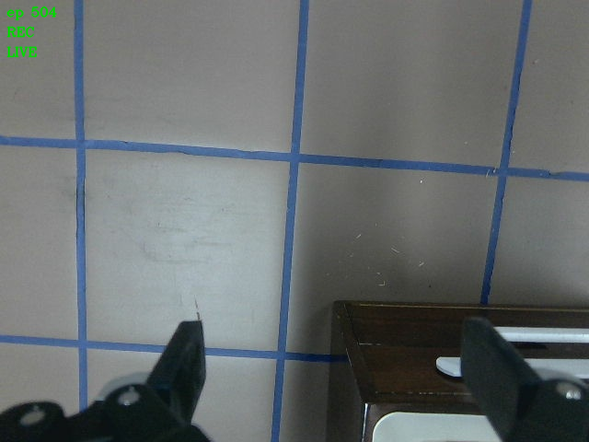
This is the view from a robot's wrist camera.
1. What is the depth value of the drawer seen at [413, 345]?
0.411 m
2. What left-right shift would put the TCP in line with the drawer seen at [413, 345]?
0.090 m right
